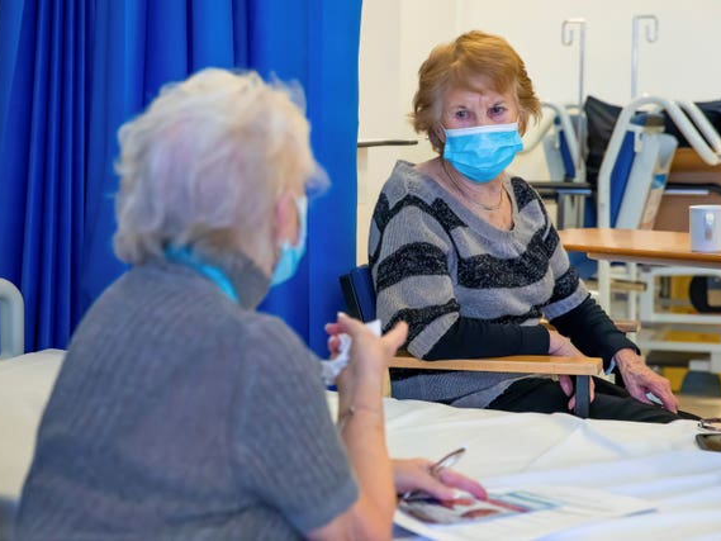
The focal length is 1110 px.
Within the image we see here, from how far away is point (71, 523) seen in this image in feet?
3.66

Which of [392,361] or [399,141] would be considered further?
[399,141]

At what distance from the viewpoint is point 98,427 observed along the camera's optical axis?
1.11m

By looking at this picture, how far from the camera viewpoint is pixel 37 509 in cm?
114

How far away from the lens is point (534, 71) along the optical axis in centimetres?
654

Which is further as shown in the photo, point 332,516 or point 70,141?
point 70,141

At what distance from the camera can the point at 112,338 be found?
1135mm

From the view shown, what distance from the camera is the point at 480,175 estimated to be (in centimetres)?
262

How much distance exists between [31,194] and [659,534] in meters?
1.75

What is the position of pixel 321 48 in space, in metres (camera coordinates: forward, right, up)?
(2.80, -0.10, 0.56)

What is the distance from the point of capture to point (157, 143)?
1.16m

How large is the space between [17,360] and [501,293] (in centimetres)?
110

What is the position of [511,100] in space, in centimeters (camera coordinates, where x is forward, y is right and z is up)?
(264, 36, 40)

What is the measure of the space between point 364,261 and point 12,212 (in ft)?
4.57

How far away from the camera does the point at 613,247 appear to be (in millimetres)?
3156

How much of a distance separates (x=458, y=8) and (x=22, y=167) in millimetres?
3820

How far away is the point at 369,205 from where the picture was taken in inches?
154

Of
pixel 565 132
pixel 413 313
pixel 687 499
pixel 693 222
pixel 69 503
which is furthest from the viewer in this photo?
pixel 565 132

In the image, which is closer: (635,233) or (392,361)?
(392,361)

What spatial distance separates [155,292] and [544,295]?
163 centimetres

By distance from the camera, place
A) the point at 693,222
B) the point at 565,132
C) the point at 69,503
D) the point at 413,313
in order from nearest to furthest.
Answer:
the point at 69,503 < the point at 413,313 < the point at 693,222 < the point at 565,132

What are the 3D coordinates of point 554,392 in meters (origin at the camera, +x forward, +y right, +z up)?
(2.51, 0.44, -0.27)

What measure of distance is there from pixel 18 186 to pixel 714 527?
1.85m
